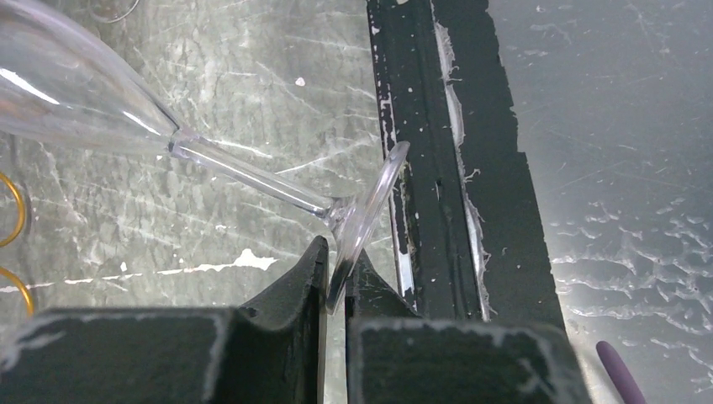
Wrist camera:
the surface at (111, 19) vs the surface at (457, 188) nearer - The surface at (457, 188).
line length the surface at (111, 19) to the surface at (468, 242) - 46.6 centimetres.
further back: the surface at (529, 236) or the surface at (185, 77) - The surface at (185, 77).
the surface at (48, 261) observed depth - 35.3 centimetres.
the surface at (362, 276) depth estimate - 10.2 centimetres.
